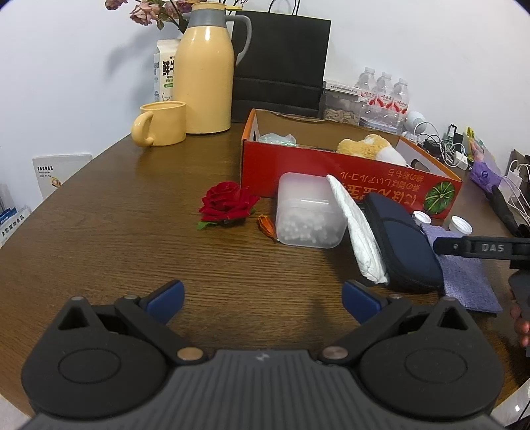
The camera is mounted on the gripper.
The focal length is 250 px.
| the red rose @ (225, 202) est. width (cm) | 5.6 |
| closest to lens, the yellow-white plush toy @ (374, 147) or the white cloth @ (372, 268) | white cloth |
